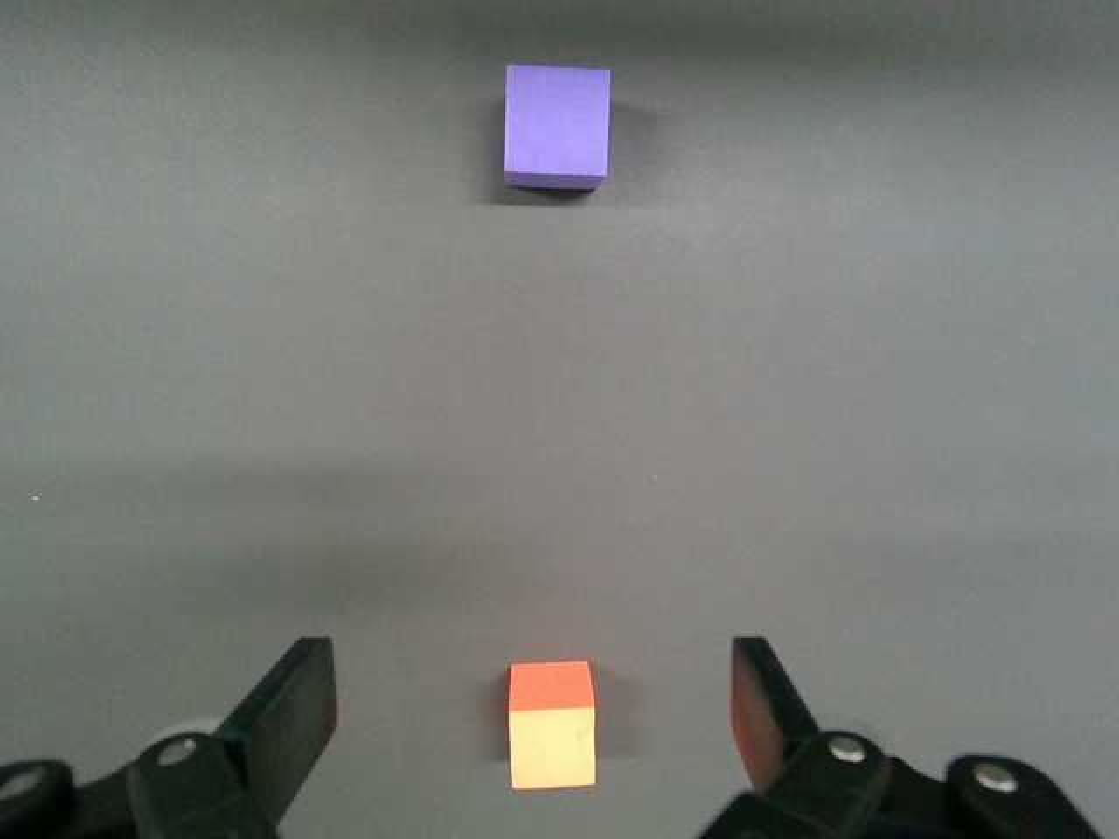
As seen in the frame, should the orange block located at (549, 691) be carried up or down to reach the purple block located at (556, 105)?
up
Is the gripper opening of 10 centimetres too narrow to fit around the orange block located at (549, 691)?
no
